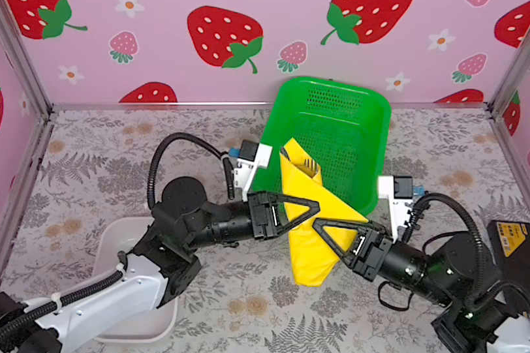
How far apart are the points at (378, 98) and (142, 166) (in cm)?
58.6
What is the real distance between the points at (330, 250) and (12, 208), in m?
0.792
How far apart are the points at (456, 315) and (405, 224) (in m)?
0.130
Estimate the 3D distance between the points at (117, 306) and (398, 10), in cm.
87.2
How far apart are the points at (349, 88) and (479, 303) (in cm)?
66.6
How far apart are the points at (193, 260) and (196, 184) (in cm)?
10.7
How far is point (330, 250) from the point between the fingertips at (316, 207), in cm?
6.7
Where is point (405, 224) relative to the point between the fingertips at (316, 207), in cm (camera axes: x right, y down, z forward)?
11.8, 2.0, -3.6
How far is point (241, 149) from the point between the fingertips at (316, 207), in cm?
13.8
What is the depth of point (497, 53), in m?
1.161
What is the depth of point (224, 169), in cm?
68.4
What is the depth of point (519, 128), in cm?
121.8
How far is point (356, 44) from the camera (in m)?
1.140
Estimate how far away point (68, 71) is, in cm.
119.5
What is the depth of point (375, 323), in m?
0.884
